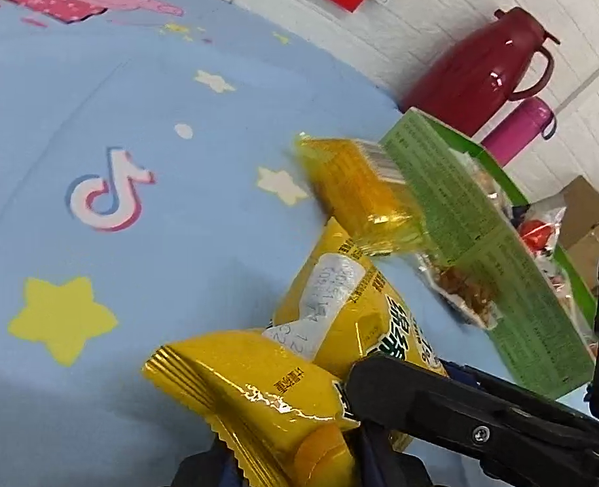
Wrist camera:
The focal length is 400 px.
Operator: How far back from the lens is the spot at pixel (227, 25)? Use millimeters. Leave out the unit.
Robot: 478
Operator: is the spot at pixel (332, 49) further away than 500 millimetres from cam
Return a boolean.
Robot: true
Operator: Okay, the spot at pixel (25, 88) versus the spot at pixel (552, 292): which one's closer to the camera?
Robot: spot at pixel (25, 88)
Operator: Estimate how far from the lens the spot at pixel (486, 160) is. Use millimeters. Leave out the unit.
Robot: 492
